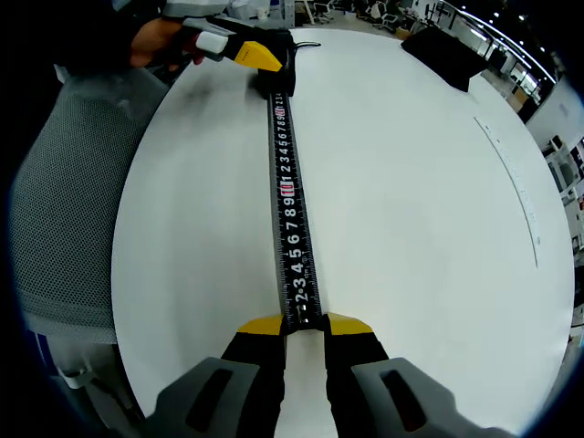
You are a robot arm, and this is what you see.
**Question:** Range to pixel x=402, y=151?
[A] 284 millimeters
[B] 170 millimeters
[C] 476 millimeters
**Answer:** [B]

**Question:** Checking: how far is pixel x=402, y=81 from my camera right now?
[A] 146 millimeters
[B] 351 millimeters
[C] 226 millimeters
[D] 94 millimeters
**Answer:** [C]

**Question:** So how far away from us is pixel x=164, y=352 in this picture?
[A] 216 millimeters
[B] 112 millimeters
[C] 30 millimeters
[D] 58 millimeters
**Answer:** [B]

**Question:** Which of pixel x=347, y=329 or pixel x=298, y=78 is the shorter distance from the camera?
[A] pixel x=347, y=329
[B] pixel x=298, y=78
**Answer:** [A]

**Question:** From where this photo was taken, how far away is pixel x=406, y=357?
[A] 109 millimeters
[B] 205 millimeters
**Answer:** [A]

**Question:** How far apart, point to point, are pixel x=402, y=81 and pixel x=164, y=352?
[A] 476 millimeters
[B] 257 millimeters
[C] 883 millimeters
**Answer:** [A]

